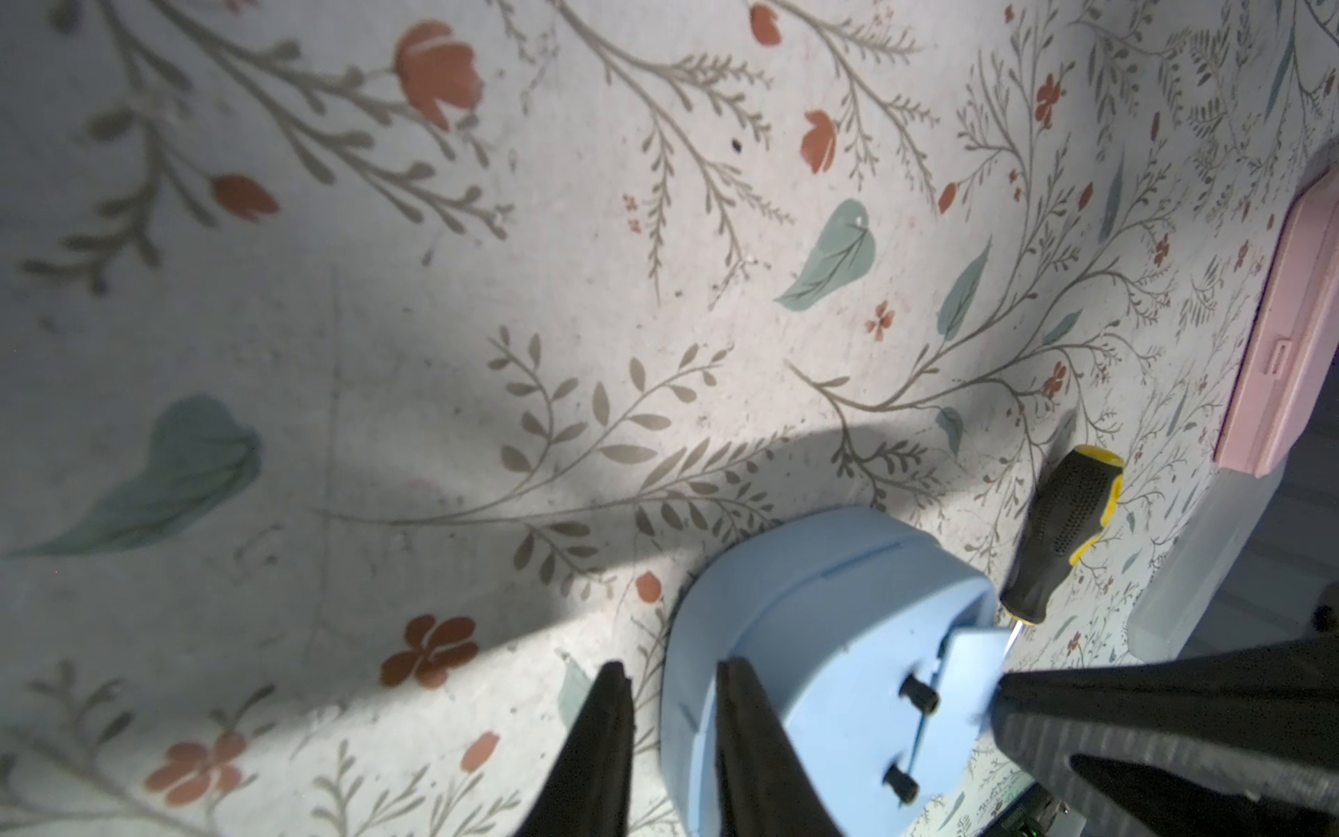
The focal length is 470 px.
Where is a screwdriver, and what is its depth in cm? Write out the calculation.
Position in the image: (1071, 515)
Edges: (1005, 608), (1112, 452)
Span in the image = sqrt((1112 - 1005)**2 + (608 - 452)**2) = 189 px
Actual span ~ 8.2 cm
Depth = focal length * actual span / span in the image = 470 * 8.2 / 189 = 20.4 cm
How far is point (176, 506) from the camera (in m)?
0.066
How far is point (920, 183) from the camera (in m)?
0.123
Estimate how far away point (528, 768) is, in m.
0.111
